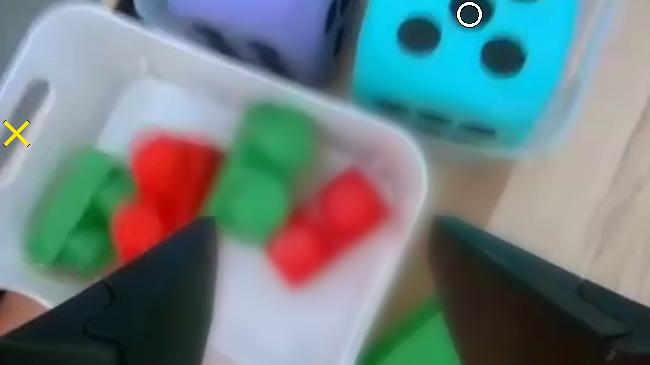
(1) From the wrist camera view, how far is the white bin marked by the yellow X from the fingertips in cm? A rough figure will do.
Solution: Estimated at 21 cm.
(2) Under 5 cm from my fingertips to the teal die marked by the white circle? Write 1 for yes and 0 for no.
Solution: 0
